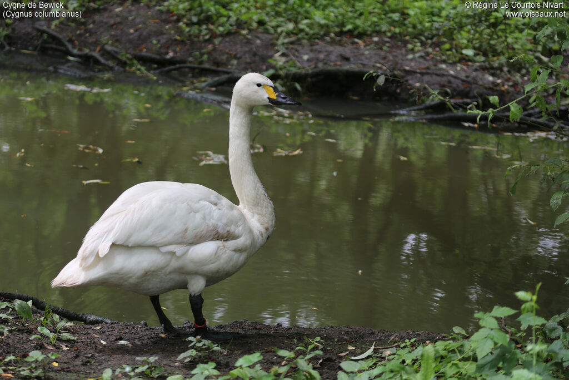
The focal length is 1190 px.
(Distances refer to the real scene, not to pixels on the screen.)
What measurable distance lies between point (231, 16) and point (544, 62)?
7227 millimetres

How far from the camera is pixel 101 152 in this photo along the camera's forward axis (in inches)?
555

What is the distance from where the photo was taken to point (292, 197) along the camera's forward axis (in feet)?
40.7

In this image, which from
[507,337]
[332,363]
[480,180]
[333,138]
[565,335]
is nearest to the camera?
[507,337]

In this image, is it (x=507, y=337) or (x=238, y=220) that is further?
(x=238, y=220)

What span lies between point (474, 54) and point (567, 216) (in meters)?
18.5

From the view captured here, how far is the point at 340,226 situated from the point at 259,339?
427cm

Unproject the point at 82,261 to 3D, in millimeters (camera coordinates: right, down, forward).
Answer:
(-1085, 385, 6383)

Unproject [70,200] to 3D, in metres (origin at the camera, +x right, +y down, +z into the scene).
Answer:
(-2.01, 0.10, 11.15)

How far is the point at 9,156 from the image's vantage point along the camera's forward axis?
43.3 feet

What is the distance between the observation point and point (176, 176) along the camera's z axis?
12867mm

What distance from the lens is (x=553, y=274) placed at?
976cm

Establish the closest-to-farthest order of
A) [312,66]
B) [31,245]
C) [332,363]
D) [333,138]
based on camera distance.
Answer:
[332,363]
[31,245]
[333,138]
[312,66]

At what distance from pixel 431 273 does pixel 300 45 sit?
15.5 metres

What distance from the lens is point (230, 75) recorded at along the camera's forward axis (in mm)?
22859

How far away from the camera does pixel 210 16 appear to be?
86.7 ft

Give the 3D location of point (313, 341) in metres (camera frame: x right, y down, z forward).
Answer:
(0.16, 0.84, 6.55)

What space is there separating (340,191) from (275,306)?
15.7 ft

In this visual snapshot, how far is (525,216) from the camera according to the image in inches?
482

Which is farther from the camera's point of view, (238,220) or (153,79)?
(153,79)

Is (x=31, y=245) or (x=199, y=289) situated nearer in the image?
(x=199, y=289)

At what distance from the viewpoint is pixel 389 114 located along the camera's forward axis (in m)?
21.3

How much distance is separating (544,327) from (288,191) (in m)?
7.14
